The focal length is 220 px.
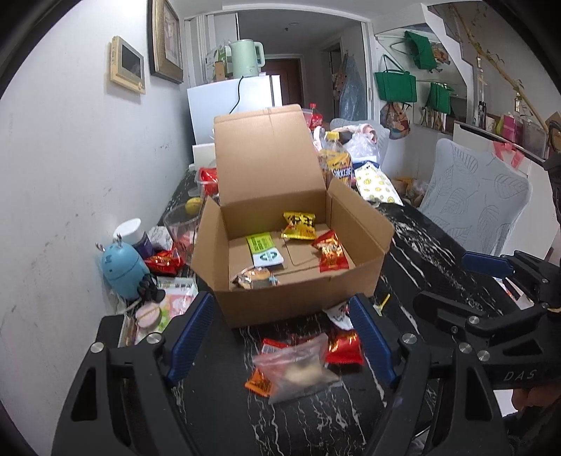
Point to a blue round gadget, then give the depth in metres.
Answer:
[122,266], 0.296 metres

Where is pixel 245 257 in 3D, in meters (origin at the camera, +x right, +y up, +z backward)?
(-0.067, -0.041, -0.425)

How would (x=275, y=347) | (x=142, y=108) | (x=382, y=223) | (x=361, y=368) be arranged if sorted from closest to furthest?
(x=361, y=368) < (x=275, y=347) < (x=382, y=223) < (x=142, y=108)

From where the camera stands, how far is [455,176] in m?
0.57

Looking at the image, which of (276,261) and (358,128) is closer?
(276,261)

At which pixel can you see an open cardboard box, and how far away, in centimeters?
[290, 298], 26.9 centimeters

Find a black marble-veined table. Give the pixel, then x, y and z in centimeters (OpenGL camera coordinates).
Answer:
[413,245], at (29.6, -1.8, -41.0)

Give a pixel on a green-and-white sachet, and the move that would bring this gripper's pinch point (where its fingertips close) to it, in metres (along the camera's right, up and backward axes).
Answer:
[263, 250], offset (-0.029, 0.010, -0.281)

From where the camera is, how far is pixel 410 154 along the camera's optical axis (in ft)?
6.58

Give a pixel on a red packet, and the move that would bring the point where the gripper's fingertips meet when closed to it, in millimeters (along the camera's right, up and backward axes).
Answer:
[331, 252], offset (96, 7, -251)

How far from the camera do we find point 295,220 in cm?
44.4

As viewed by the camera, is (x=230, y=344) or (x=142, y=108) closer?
(x=230, y=344)

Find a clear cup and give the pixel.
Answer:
[181, 228]

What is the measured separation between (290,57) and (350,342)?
417.9 cm

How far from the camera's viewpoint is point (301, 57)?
2.83 metres

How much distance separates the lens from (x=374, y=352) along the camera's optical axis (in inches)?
3.03

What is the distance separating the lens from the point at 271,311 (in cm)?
28.2

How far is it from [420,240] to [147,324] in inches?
22.52

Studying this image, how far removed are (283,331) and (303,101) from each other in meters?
4.12

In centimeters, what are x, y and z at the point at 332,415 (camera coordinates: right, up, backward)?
(6.1, -20.5, -18.0)

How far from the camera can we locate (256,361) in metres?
0.21

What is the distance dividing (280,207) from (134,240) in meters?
0.32

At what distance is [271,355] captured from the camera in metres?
0.22
